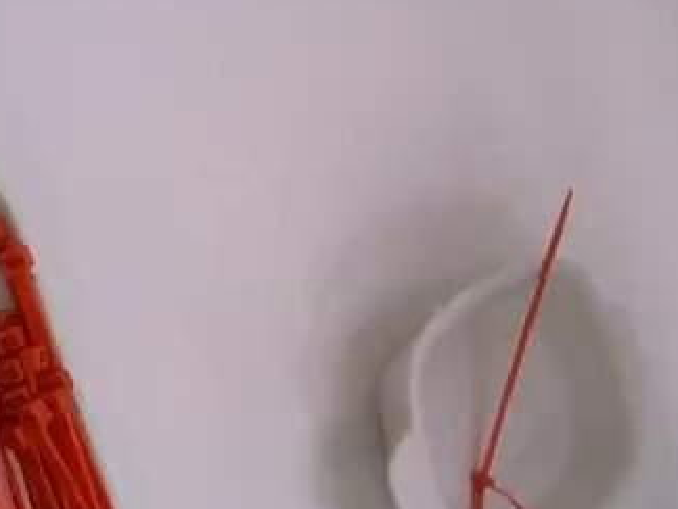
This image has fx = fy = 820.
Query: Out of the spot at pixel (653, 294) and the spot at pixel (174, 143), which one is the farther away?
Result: The spot at pixel (653, 294).
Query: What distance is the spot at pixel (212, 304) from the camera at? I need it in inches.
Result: 13.7 inches.
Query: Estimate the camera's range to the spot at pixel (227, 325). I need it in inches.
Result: 13.8 inches.
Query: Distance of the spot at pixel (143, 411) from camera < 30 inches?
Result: Yes.
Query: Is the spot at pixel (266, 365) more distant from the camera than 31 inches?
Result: No.
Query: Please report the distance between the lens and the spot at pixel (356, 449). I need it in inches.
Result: 15.2 inches.
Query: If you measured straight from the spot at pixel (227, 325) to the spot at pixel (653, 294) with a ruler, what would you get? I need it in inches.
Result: 16.2 inches.
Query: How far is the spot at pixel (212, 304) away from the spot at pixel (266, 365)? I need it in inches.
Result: 1.5 inches.
